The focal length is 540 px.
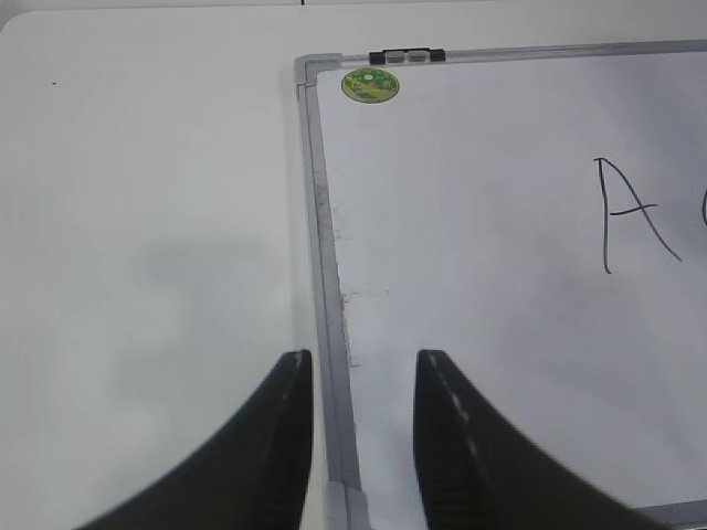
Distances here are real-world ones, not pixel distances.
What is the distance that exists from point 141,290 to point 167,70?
26.0 centimetres

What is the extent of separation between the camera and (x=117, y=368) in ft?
1.117

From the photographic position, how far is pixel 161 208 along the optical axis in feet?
1.388

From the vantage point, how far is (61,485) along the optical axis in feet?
0.976

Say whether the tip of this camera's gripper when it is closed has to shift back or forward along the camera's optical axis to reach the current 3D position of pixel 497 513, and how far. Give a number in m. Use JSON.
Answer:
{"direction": "back", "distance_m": 0.057}

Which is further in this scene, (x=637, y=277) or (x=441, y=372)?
(x=637, y=277)

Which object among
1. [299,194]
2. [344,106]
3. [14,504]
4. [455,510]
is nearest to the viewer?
[455,510]

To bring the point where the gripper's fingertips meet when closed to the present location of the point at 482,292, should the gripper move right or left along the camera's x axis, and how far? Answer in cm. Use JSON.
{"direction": "right", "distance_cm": 8.6}

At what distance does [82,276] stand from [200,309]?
91mm

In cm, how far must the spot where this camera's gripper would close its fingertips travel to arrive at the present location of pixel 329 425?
20.8

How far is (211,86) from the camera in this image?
0.519m

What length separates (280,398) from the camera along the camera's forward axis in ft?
0.307

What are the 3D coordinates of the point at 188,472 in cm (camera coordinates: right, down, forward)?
(-2.2, 3.0, 7.3)

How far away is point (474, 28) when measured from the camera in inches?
22.99

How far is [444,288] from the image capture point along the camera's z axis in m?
0.377

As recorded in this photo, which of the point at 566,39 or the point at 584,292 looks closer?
the point at 584,292

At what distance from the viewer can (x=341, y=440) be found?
31.1cm

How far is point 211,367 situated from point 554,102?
383 millimetres

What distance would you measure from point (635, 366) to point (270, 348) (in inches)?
9.07

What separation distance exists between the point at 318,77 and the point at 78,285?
286 mm

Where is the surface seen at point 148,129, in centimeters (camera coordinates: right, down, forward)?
(-18.0, -10.3, 48.0)

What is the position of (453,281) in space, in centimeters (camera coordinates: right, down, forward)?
(7.0, 2.4, 38.1)

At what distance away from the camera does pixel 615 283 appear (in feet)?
1.253

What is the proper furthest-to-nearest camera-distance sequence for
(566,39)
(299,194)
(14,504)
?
(566,39) > (299,194) > (14,504)

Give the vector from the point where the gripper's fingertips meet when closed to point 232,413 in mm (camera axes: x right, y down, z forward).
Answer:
(-74, 67, 203)

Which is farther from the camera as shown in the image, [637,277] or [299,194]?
[299,194]

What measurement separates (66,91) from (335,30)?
271mm
